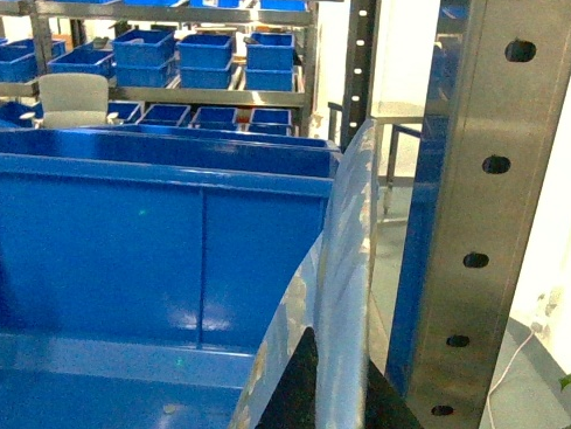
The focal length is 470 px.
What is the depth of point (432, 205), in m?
0.228
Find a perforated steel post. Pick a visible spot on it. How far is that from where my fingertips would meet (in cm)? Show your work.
Where the fingertips would meet: at (329, 338), depth ≈ 10.1 cm
Perforated steel post: at (487, 212), depth ≈ 22.3 cm
Forward = object depth − fingertip depth = 22.3 − 10.1 = 12.2 cm
Right of the fingertips ≈ 8.6 cm
Down from the fingertips ≈ -3.3 cm
Distance = √(forward² + right² + down²) = √(12.2² + 8.6² + (-3.3)²) = 15.3 cm
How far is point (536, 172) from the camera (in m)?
0.215
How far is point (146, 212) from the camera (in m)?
0.387
